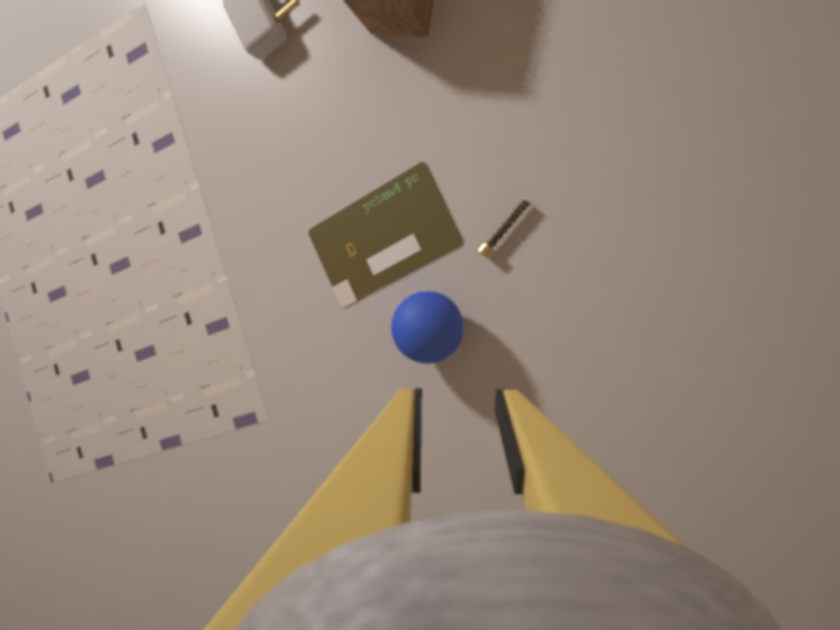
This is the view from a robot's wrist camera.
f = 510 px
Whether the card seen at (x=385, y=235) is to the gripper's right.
No.
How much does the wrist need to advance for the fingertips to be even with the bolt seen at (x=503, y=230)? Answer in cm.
Still 14.7 cm.
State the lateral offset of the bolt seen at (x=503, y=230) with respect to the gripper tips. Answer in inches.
Roughly 1.3 in to the right for the bolt seen at (x=503, y=230).
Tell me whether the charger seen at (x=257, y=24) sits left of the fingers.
Yes.
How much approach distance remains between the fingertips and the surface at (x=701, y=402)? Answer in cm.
9.9 cm forward.
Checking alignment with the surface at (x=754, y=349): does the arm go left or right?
Right, as far as I can tell.
